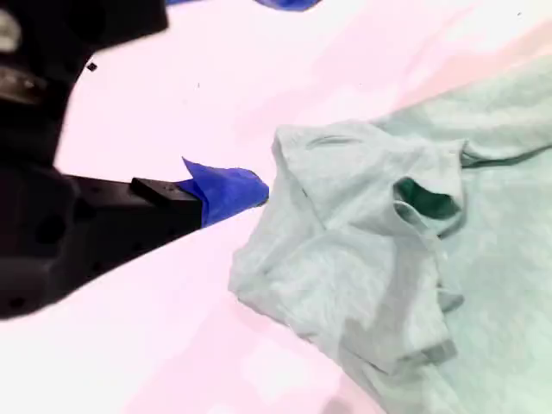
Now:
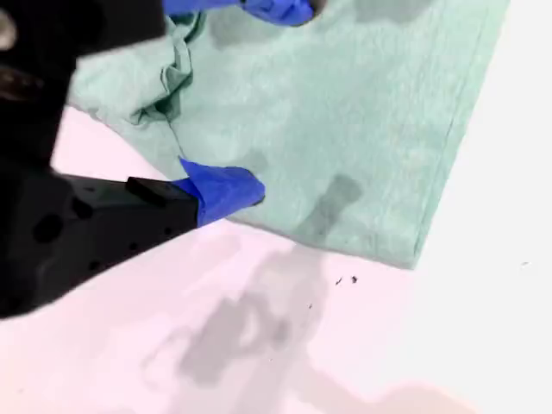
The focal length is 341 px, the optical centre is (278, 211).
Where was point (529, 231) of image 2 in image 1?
out of view
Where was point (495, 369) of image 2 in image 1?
out of view
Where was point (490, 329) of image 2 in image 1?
out of view
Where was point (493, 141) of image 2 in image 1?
out of view
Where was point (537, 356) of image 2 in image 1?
out of view
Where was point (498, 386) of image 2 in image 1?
out of view
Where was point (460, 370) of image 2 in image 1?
out of view
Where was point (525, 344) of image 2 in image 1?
out of view
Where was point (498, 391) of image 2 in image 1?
out of view
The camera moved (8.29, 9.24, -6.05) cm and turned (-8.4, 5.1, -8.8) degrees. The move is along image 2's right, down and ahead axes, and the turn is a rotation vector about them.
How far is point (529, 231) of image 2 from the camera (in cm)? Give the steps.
Match in image 1: out of view, so can't triangulate
Depth by eye ≈ 10.0 cm
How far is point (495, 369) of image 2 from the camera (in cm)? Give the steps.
Match in image 1: out of view, so can't triangulate
Depth by eye ≈ 9.7 cm
